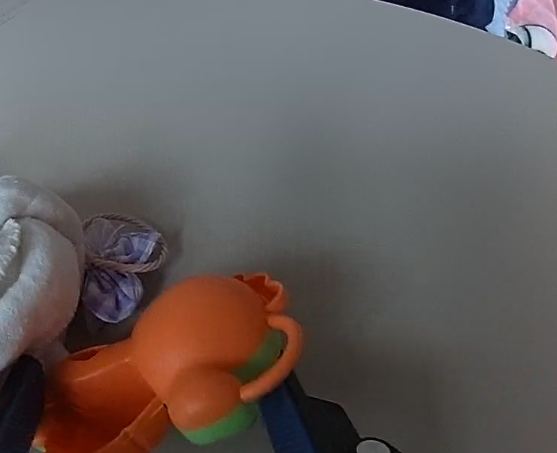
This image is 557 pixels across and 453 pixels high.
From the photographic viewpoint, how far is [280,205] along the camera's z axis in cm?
17.0

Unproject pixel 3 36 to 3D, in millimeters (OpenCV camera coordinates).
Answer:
(-221, -167, 316)

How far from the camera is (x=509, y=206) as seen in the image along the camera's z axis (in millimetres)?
166

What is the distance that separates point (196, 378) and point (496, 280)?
109 mm

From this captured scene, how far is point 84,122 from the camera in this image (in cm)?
21.5

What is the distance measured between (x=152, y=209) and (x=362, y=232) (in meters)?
0.08

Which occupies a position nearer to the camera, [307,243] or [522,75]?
[307,243]

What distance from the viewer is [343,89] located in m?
0.22

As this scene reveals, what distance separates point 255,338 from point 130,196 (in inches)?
4.09

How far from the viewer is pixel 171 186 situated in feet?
0.59

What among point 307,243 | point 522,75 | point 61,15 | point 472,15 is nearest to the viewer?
point 307,243

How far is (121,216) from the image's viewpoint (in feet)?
0.52

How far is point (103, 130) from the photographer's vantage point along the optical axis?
0.685 ft

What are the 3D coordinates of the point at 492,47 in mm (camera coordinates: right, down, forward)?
(135, -104, 243)

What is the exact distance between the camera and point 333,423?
0.09m

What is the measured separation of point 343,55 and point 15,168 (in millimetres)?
180

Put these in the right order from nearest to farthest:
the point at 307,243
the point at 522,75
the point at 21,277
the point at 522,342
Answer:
the point at 21,277
the point at 522,342
the point at 307,243
the point at 522,75

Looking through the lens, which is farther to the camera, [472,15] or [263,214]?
[472,15]

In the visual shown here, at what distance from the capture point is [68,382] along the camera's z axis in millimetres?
96

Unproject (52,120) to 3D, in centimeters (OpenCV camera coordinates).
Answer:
(-11.7, -5.9, 22.0)

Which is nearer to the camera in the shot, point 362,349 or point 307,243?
point 362,349

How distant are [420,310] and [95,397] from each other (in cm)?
9.9

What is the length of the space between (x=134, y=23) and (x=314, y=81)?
0.15 m
